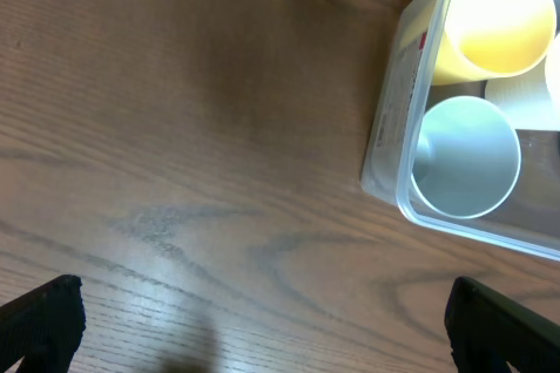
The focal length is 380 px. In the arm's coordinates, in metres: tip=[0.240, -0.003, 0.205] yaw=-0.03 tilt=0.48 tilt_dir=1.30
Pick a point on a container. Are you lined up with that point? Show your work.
Container: at (553, 222)
Going straight down, the gripper lands at: (226, 207)
Offset right in the image ≈ 0.292 m
Offset up in the image ≈ -0.014 m
Image right, in the arm's axes = (cos(yaw), sin(yaw)) = (cos(-0.03), sin(-0.03)) = (1.000, -0.030)
Image up, in the arm's axes = (-sin(yaw), cos(yaw)) = (0.030, 1.000)
Move = offset right · image right + offset up · image up = 0.292 · (1.000, -0.030) + (-0.014) · (0.030, 1.000) = (0.292, -0.023) m
Goal = tip + move = (0.240, -0.003) + (0.292, -0.023) = (0.532, -0.026) m
Distance to move = √(0.292² + (-0.023)²) = 0.293 m
Lined up (within 0.02 m)? 0.293 ≥ 0.02, so no
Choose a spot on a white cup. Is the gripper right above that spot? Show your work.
White cup: at (466, 162)
Going straight down, the gripper lands at: (226, 207)
Offset right in the image ≈ 0.174 m
Offset up in the image ≈ 0.037 m
Image right, in the arm's axes = (cos(yaw), sin(yaw)) = (cos(-0.03), sin(-0.03)) = (1.000, -0.030)
Image up, in the arm's axes = (-sin(yaw), cos(yaw)) = (0.030, 1.000)
Move = offset right · image right + offset up · image up = 0.174 · (1.000, -0.030) + 0.037 · (0.030, 1.000) = (0.175, 0.032) m
Goal = tip + move = (0.240, -0.003) + (0.175, 0.032) = (0.415, 0.029) m
Distance to move = √(0.175² + 0.032²) = 0.178 m
Lined up (within 0.02 m)? 0.178 ≥ 0.02, so no
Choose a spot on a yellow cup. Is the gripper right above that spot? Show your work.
Yellow cup: at (500, 21)
Going straight down, the gripper lands at: (226, 207)
Offset right in the image ≈ 0.186 m
Offset up in the image ≈ 0.136 m
Image right, in the arm's axes = (cos(yaw), sin(yaw)) = (cos(-0.03), sin(-0.03)) = (1.000, -0.030)
Image up, in the arm's axes = (-sin(yaw), cos(yaw)) = (0.030, 1.000)
Move = offset right · image right + offset up · image up = 0.186 · (1.000, -0.030) + 0.136 · (0.030, 1.000) = (0.190, 0.130) m
Goal = tip + move = (0.240, -0.003) + (0.190, 0.130) = (0.430, 0.127) m
Distance to move = √(0.190² + 0.130²) = 0.230 m
Lined up (within 0.02 m)? 0.230 ≥ 0.02, so no
